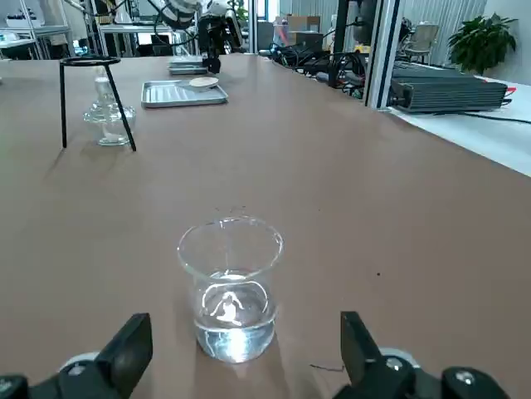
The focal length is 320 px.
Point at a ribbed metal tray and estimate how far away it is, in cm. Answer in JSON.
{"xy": [159, 93], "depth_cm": 82.1}
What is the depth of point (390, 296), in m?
0.242
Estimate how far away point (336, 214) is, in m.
0.341
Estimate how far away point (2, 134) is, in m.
0.553
